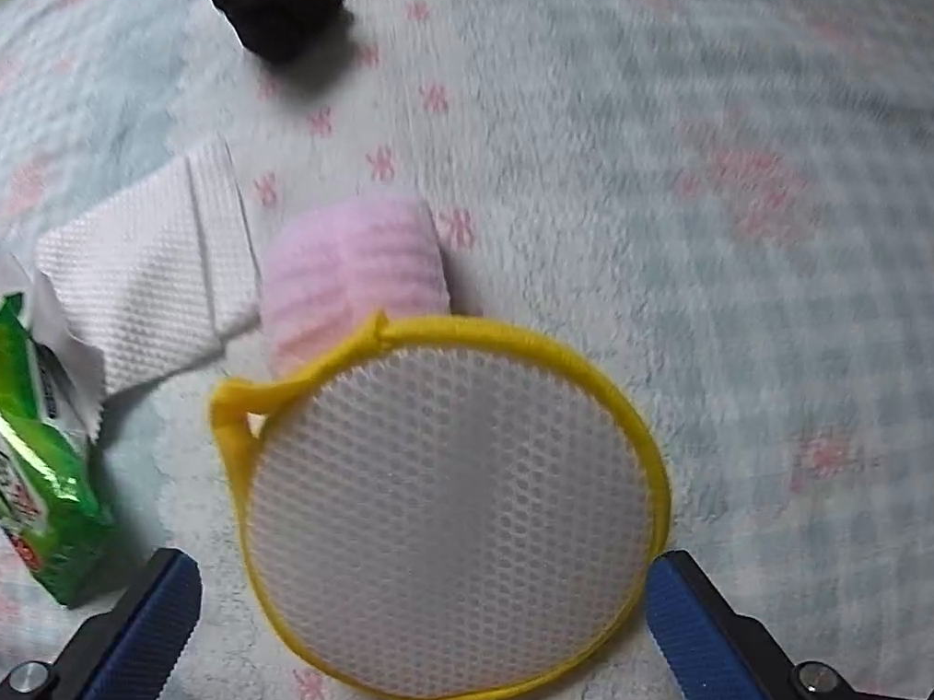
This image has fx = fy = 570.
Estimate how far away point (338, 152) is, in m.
0.202
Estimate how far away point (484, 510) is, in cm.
12.5
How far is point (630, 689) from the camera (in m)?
0.145
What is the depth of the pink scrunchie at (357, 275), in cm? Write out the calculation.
Physical span ≈ 5.0 cm
Edges: (261, 306), (438, 240)
Span in pixels = √((438 − 261)² + (306 − 240)²) = 189 px
Distance from the camera = focal length × physical span / span in pixels = 570 × 5.0 / 189 = 15.1 cm
